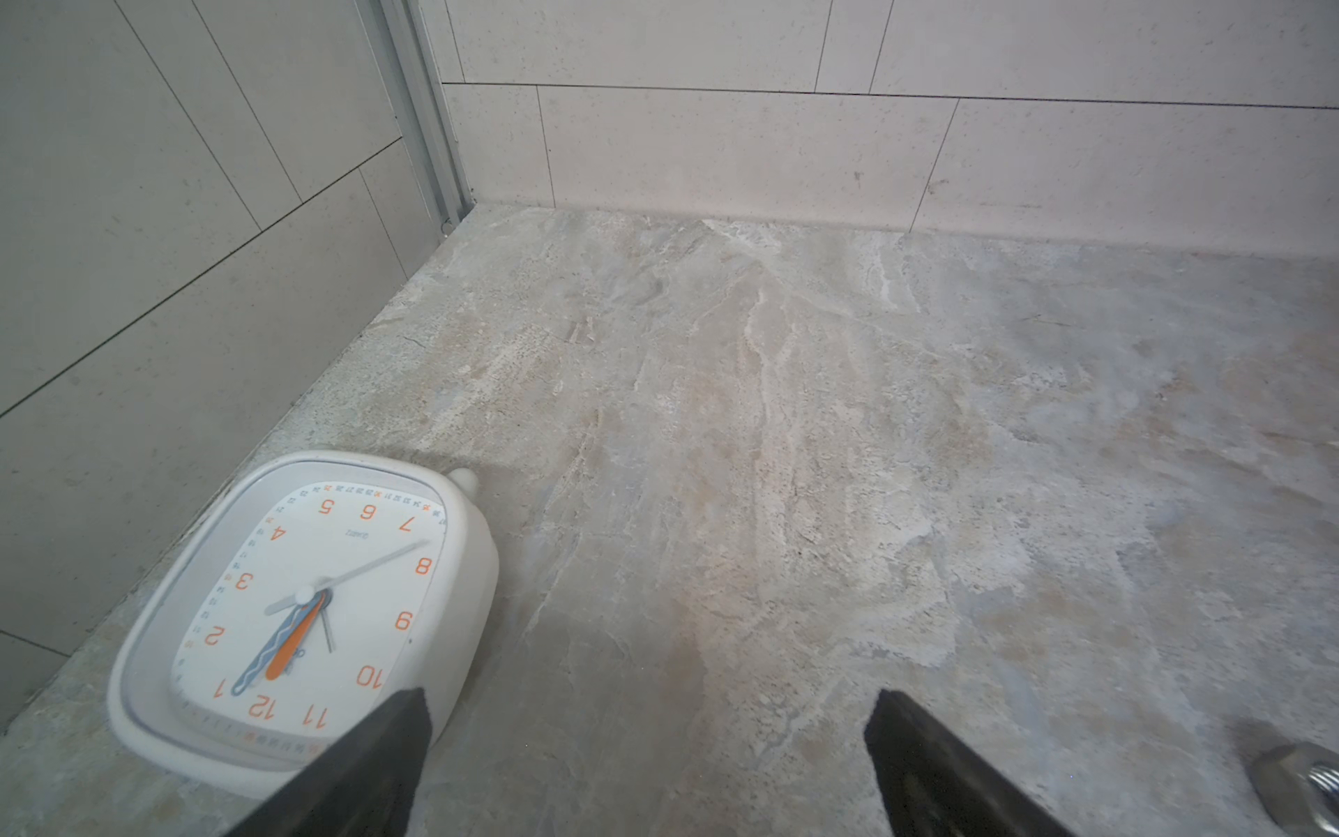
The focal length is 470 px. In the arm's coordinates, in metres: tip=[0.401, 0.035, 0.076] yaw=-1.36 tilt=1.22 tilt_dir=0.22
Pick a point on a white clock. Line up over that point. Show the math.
White clock: pixel (304, 616)
Going straight down, the gripper lands at: (650, 785)
Gap right in the image ≈ -0.105 m
Gap up in the image ≈ 0.036 m
Image right, in the arm's axes = (cos(yaw), sin(yaw)) = (cos(-1.36), sin(-1.36)) = (0.209, -0.978)
Image up, in the arm's axes = (-sin(yaw), cos(yaw)) = (0.978, 0.209)
Move = gap right × image right + gap up × image up = -0.105 × (0.209, -0.978) + 0.036 × (0.978, 0.209) = (0.013, 0.110) m
Goal = tip + move = (0.401, 0.035) + (0.013, 0.110) = (0.414, 0.145) m
Distance to move = √(0.013² + 0.110²) = 0.111 m
Lined up to begin with (within 0.02 m)? 0.111 ≥ 0.02, so no
